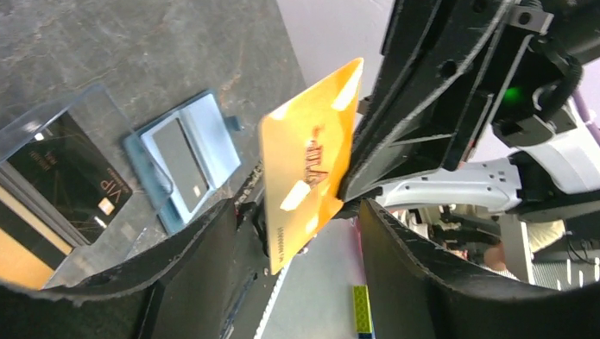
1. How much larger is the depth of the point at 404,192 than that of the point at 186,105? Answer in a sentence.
It's 10.6 cm farther away.
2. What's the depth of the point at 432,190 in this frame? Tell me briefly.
49.6 cm.
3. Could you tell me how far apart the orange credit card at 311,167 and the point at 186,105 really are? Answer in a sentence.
The distance is about 28.9 cm.
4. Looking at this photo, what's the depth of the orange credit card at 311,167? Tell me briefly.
Close to 15.1 cm.
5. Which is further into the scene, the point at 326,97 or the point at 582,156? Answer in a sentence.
The point at 582,156 lies farther out.
